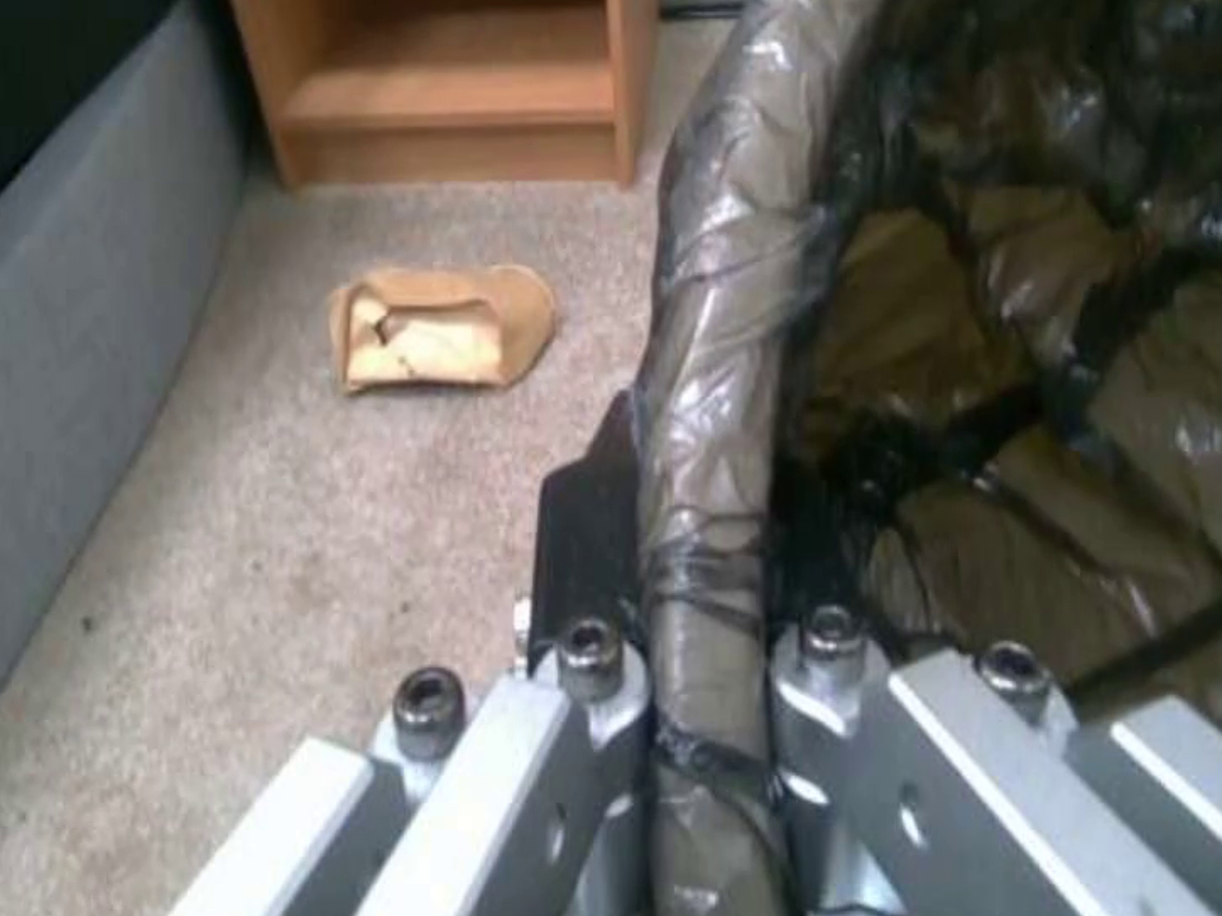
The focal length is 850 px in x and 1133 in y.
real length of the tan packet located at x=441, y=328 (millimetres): 202
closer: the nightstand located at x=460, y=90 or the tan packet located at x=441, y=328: tan packet
